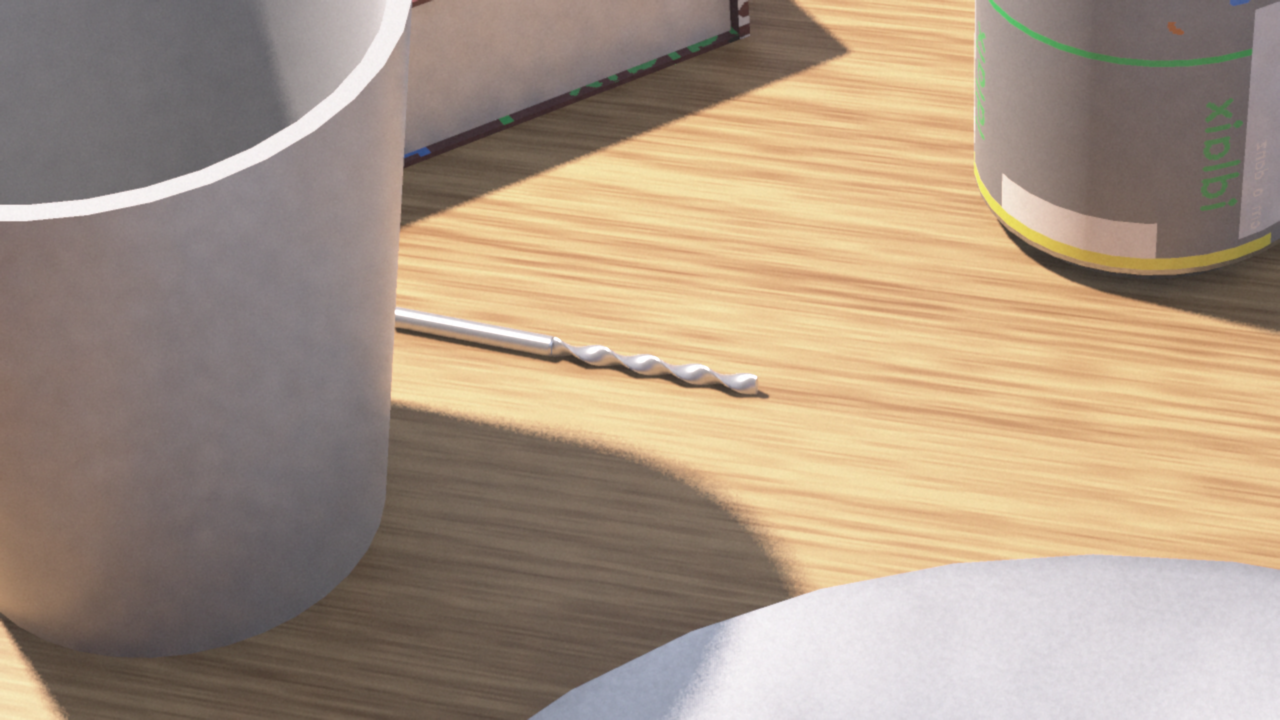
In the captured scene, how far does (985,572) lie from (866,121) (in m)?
0.121

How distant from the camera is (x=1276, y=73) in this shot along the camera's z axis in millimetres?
462

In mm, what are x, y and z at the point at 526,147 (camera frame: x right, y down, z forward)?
(-18, -34, 521)

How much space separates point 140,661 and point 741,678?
8.5cm

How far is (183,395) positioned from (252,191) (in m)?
0.032

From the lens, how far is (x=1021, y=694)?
0.407 metres

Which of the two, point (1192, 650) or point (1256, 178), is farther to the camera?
point (1256, 178)

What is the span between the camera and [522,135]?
20.62 inches

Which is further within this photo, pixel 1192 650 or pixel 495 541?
pixel 495 541

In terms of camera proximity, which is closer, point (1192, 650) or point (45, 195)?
point (1192, 650)

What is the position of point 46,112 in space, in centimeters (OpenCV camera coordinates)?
(-8.2, -3.4, 45.4)

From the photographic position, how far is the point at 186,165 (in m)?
0.461

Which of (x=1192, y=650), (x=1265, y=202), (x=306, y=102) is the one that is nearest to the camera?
(x=1192, y=650)

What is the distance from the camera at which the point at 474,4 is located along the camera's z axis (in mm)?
510

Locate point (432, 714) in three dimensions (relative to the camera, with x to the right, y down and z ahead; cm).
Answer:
(-2.7, 4.6, 42.7)

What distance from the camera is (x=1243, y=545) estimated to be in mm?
442

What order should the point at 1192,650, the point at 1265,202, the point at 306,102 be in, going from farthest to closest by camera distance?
the point at 1265,202
the point at 306,102
the point at 1192,650

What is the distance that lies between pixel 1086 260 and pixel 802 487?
0.197ft

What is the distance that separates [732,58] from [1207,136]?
9.9 cm

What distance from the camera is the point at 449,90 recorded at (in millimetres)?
517

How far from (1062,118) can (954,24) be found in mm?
75

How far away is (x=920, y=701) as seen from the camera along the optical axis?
0.407m

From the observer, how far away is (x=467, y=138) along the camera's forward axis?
1.713 ft
